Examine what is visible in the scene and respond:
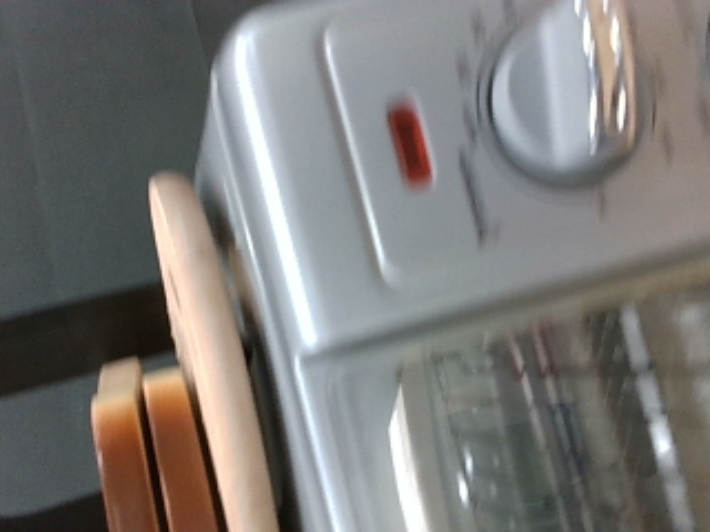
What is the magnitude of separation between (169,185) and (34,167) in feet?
0.996

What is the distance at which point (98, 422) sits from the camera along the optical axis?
0.629 ft

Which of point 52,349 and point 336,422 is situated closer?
point 336,422

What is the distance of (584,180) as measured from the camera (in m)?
0.160

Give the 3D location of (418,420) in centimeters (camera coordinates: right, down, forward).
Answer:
(1.3, 3.7, 16.2)

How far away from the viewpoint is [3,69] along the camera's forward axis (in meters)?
0.456

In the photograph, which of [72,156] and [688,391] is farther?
[72,156]

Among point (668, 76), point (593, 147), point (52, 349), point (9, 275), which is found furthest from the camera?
point (9, 275)

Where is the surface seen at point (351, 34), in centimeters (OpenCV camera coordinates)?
(-0.3, -5.3, 15.8)

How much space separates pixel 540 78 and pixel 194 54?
0.397 metres

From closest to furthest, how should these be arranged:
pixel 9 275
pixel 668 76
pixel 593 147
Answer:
pixel 593 147 → pixel 668 76 → pixel 9 275

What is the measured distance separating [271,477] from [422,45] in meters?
0.125

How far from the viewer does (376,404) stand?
0.524 ft

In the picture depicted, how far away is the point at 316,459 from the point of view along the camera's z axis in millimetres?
162

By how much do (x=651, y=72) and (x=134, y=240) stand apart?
373 millimetres

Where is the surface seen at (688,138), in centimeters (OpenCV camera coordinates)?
(7.8, -3.0, 16.5)

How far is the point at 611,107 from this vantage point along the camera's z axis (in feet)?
0.456

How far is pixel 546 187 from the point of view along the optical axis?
159 millimetres

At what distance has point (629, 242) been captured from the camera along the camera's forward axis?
6.34 inches

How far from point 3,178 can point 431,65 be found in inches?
14.92

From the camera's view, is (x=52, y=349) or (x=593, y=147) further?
(x=52, y=349)

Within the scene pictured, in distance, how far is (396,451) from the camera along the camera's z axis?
16.0 cm

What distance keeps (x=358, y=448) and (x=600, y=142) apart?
3.41 inches
